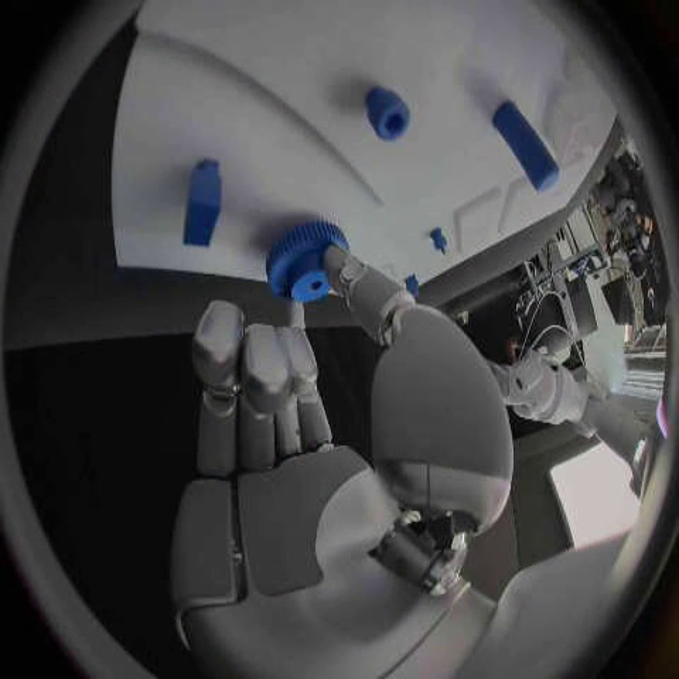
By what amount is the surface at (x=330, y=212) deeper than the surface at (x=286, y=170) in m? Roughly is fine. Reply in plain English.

Roughly 0.04 m farther from the camera.

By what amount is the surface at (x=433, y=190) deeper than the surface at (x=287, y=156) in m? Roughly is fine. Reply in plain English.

Roughly 0.04 m farther from the camera.

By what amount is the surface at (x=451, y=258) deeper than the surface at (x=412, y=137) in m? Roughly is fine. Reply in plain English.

Roughly 0.18 m farther from the camera.

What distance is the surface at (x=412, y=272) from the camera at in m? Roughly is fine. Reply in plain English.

Its depth is about 0.26 m.

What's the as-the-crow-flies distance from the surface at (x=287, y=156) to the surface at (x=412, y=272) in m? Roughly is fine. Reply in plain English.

~0.23 m

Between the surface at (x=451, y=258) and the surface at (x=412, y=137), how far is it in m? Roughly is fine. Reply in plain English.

That's roughly 0.23 m.

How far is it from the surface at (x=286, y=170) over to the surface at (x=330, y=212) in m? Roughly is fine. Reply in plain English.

0.04 m

